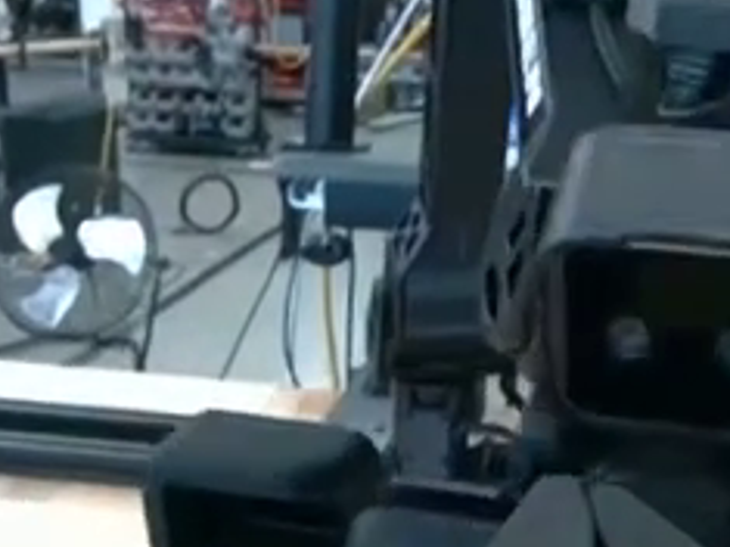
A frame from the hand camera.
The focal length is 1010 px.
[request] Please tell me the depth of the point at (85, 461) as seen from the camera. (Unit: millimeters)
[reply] It's roughly 627 mm from the lens.
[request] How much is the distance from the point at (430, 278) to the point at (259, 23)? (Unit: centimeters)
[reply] 434.4 cm
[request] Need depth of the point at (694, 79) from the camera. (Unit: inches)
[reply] Its depth is about 8.4 in.
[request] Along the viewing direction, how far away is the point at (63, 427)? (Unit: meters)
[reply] About 0.673 m from the camera.
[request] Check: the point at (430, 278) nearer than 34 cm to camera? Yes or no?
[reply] no
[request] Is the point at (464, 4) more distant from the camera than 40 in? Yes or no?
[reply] no
